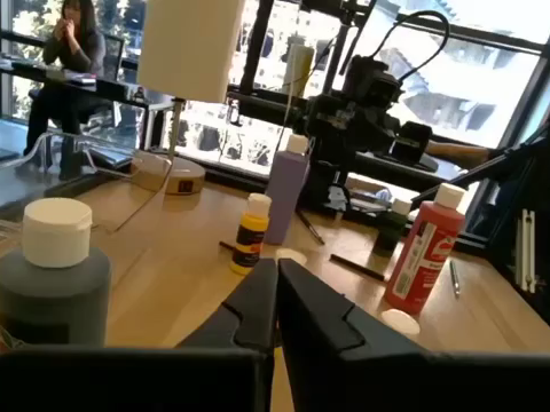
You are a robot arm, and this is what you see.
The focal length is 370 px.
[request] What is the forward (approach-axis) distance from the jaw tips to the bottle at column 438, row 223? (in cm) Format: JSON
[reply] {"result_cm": 29.4}
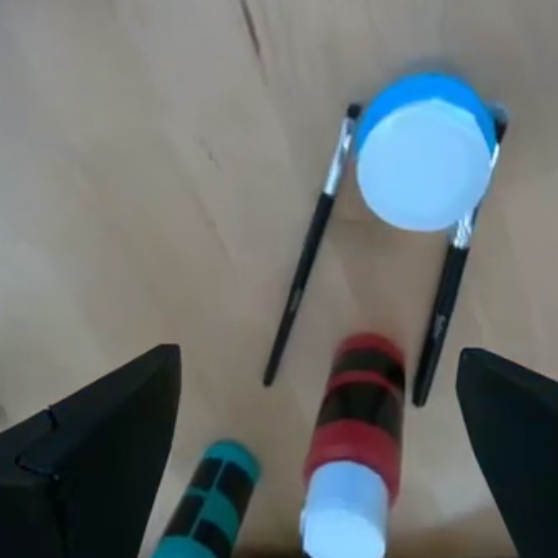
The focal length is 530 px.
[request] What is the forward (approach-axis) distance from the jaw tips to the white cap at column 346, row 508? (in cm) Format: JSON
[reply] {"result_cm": 3.0}
